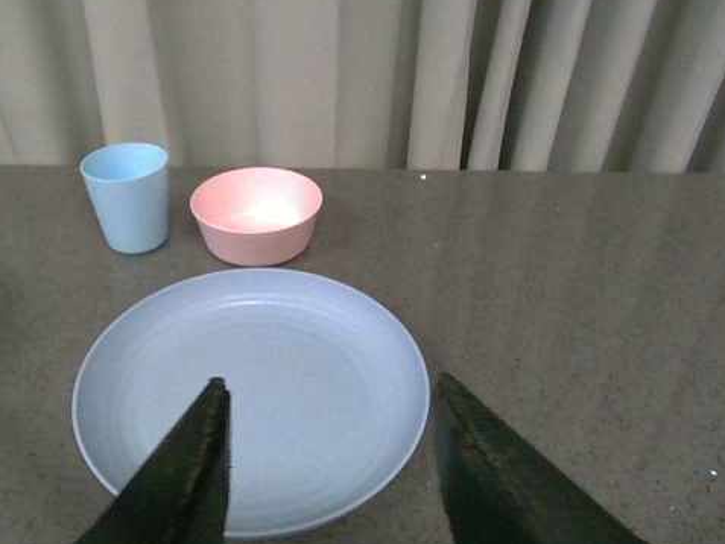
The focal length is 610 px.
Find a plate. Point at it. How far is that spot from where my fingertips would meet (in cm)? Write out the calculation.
Where the fingertips would meet: at (327, 392), depth ≈ 10.0 cm
Plate: at (326, 374), depth ≈ 41.9 cm
Forward = object depth − fingertip depth = 41.9 − 10.0 = 31.9 cm
Right of the fingertips ≈ 2.4 cm
Down from the fingertips ≈ 5.9 cm
Total distance = √(forward² + right² + down²) = √(31.9² + 2.4² + 5.9²) = 32.5 cm
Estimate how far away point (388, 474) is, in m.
0.326
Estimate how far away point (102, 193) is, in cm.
51.5
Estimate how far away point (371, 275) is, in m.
0.527
